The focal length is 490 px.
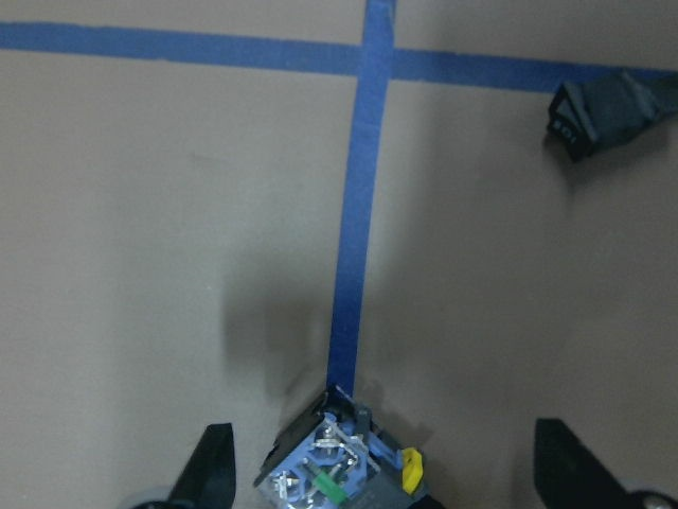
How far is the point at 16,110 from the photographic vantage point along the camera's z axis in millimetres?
163

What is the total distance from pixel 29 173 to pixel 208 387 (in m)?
0.095

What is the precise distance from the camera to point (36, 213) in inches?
6.59

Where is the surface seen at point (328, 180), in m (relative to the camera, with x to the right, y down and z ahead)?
(-0.004, -0.025, 0.161)

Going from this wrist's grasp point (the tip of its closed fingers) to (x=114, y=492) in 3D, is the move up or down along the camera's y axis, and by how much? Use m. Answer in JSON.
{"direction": "down", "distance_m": 0.031}

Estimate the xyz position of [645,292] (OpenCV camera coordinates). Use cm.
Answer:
(10.0, 1.2, 16.1)

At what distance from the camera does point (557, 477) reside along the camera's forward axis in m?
0.129

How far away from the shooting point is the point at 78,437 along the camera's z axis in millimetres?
181

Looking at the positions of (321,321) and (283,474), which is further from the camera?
(321,321)

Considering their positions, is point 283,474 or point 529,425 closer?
point 283,474

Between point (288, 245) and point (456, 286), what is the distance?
0.189 feet

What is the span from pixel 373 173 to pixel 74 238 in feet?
0.342

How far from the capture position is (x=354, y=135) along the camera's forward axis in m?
0.158

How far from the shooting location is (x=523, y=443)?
171 mm

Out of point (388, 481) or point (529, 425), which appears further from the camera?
point (529, 425)

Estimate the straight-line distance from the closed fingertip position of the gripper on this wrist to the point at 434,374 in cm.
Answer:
2.7

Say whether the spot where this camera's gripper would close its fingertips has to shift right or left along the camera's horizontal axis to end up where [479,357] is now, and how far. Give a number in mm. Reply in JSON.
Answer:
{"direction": "right", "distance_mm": 34}

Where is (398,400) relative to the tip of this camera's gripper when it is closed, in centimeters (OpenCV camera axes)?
(0.7, -0.7, 1.1)

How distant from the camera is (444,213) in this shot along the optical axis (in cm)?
16.0

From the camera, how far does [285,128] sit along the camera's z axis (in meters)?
0.159

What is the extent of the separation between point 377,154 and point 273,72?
0.042 meters

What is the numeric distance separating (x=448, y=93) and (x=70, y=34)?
0.404ft

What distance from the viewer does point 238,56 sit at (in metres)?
0.157

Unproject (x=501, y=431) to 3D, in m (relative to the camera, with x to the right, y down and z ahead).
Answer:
(0.056, 0.061, 0.171)

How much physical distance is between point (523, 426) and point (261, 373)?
93 mm
